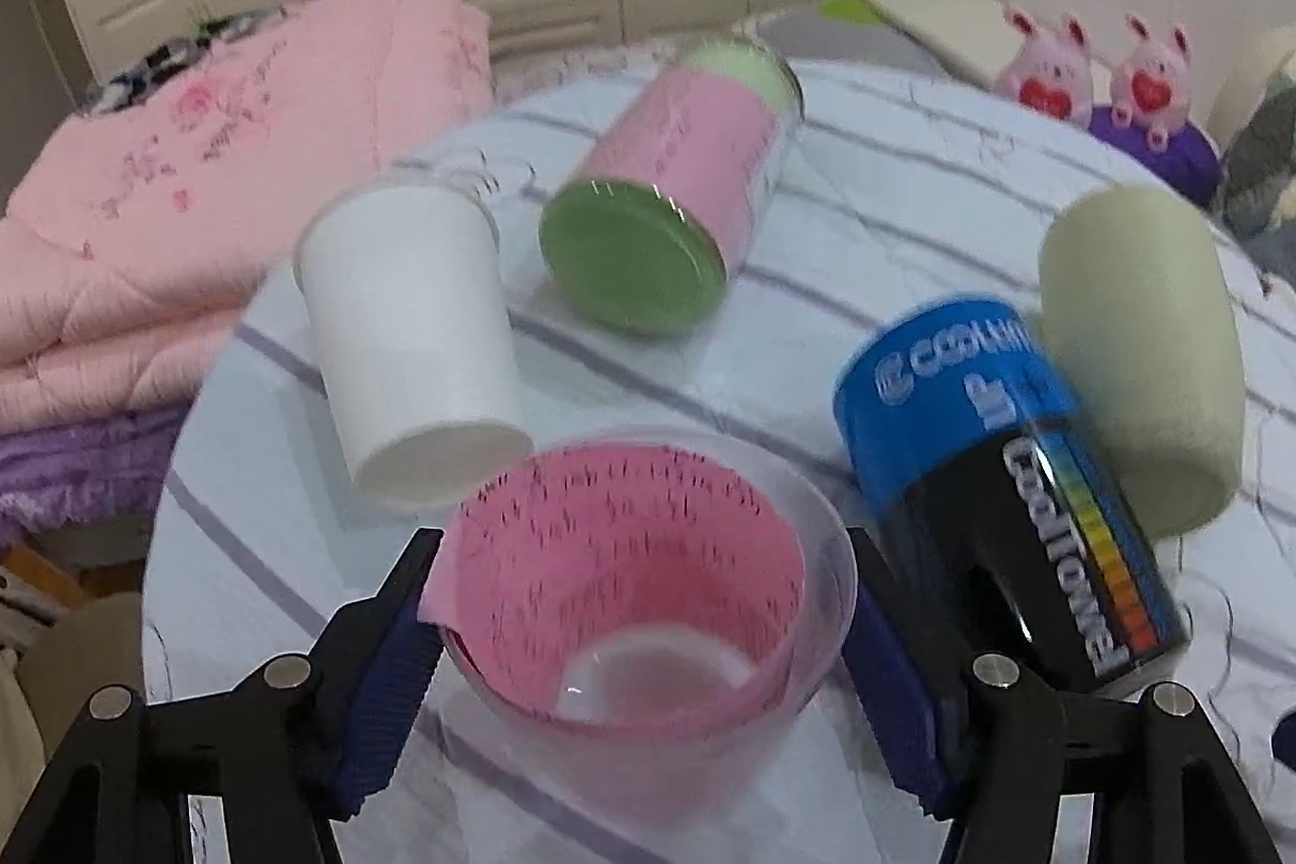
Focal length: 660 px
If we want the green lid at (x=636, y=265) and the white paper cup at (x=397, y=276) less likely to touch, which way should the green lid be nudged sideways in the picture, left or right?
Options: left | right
right
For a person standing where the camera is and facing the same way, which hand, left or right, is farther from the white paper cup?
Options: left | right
right
